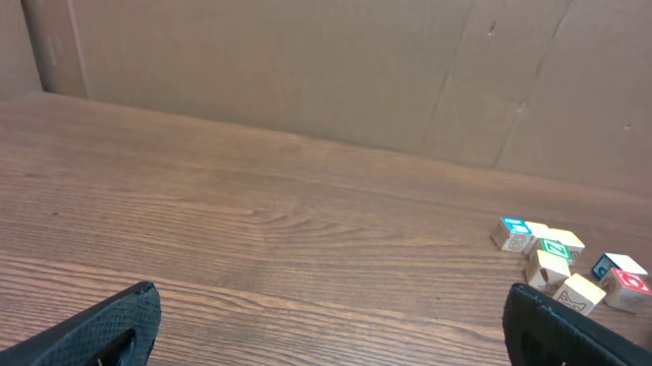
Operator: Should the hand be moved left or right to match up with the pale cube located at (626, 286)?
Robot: right
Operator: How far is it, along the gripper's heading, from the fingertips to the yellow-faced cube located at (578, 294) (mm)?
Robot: 170
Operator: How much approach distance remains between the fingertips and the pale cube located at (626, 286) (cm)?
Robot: 18.9
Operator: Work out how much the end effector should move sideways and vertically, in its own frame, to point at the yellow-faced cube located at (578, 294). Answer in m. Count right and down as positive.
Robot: 0.246, 0.166
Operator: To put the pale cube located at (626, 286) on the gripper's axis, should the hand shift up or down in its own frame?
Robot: down
